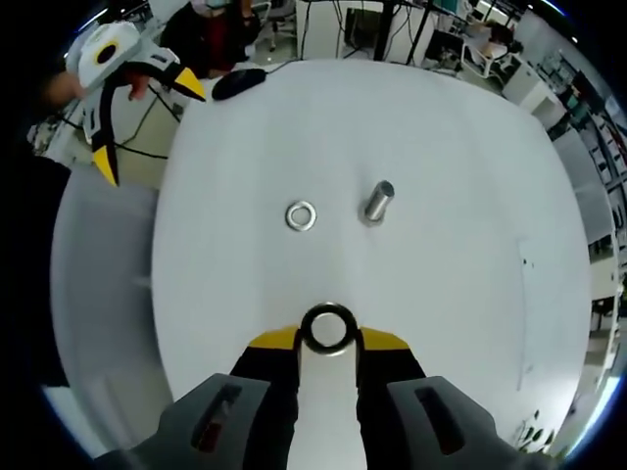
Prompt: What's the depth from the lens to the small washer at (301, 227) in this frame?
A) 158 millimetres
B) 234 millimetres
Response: B)

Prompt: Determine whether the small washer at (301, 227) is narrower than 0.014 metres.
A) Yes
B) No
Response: B)

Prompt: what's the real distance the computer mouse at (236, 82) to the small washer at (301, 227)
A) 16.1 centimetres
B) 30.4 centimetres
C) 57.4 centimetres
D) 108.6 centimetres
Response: B)

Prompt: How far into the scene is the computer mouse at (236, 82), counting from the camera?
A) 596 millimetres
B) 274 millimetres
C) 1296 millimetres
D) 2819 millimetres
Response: B)

